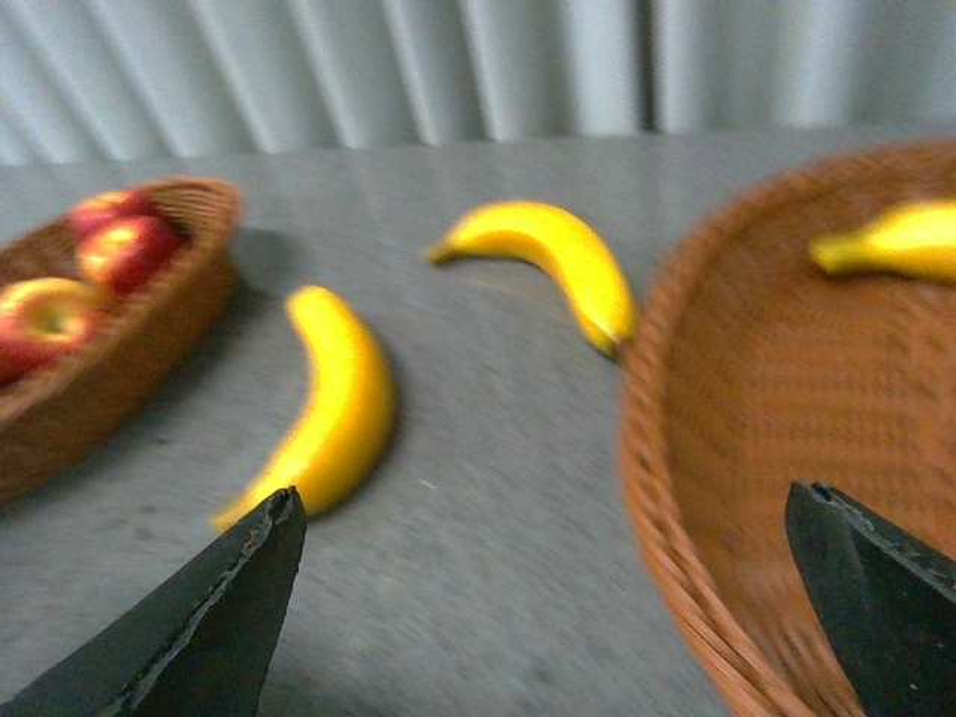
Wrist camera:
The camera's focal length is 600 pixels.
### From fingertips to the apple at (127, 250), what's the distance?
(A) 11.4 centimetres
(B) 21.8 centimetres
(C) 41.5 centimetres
(C) 41.5 centimetres

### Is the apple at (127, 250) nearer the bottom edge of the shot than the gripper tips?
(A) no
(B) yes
(A) no

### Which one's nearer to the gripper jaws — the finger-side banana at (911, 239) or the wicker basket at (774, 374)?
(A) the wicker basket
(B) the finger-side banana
(A) the wicker basket

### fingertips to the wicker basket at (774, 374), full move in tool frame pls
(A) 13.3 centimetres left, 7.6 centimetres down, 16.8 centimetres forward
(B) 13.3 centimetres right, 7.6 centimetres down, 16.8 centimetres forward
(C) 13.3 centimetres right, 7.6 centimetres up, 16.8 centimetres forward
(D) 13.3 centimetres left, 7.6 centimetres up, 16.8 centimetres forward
(B) 13.3 centimetres right, 7.6 centimetres down, 16.8 centimetres forward

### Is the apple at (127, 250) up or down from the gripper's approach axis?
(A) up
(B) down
(B) down

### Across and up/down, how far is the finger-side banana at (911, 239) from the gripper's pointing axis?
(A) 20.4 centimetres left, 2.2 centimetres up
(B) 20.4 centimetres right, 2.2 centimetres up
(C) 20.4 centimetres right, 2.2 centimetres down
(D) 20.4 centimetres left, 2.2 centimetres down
(C) 20.4 centimetres right, 2.2 centimetres down

